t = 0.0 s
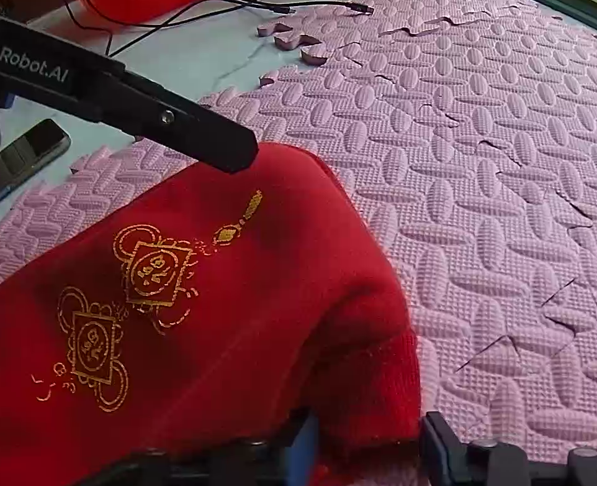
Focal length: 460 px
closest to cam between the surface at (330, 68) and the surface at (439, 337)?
The surface at (439, 337).
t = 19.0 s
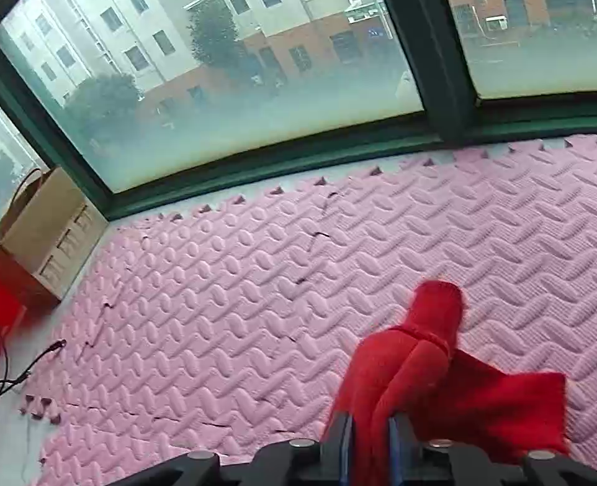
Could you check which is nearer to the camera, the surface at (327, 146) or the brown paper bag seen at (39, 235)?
It looks like the surface at (327, 146) is nearer.
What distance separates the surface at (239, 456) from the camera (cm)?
Depth: 29.7 cm.
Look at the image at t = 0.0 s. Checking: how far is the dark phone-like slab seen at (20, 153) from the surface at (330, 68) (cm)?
Looks like 28.4 cm.
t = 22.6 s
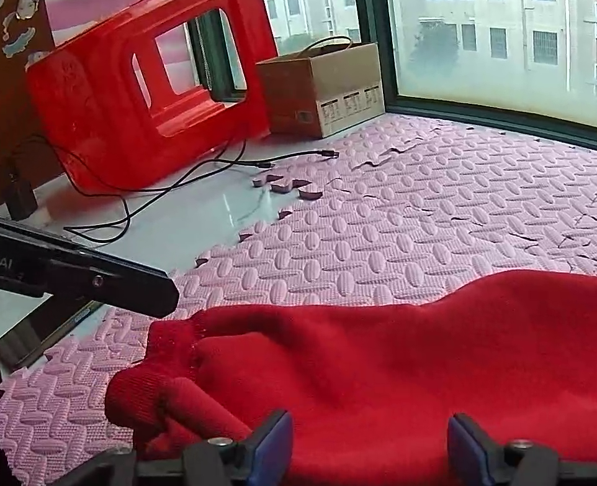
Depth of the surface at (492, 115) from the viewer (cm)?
It's roughly 69.0 cm from the lens.
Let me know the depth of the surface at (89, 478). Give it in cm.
About 7.3 cm from the camera.
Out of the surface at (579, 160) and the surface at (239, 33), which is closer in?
The surface at (579, 160), it seems.
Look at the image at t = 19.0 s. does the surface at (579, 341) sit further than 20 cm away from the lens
yes
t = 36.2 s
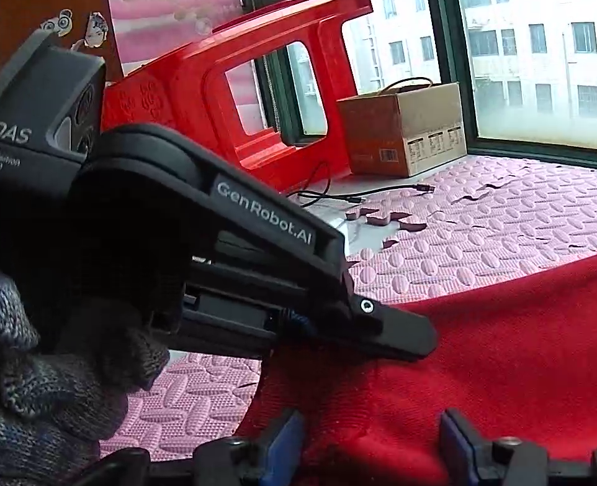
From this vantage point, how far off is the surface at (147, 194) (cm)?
About 11.7 cm from the camera.
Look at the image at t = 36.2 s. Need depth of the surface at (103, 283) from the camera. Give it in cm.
Looks like 13.8 cm.
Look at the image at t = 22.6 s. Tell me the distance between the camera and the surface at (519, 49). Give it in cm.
The surface at (519, 49) sits about 63.4 cm away.
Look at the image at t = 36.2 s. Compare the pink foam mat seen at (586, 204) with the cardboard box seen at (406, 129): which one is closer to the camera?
the pink foam mat
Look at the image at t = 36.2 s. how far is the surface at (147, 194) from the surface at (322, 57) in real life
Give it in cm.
About 74.5 cm apart.
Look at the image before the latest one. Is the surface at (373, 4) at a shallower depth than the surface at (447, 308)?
no
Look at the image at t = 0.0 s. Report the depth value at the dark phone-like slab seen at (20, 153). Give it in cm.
Somewhere near 36.2 cm.
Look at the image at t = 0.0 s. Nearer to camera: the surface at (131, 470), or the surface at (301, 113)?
the surface at (131, 470)
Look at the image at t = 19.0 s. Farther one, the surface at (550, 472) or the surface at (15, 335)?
The surface at (15, 335) sits farther back.
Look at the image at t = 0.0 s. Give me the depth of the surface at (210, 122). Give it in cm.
16.7 cm or so.
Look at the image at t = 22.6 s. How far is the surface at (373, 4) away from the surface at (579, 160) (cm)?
My estimate is 48.5 cm.
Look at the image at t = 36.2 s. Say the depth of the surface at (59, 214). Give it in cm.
Somewhere near 12.9 cm.
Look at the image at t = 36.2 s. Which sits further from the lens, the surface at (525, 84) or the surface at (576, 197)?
My answer is the surface at (525, 84).
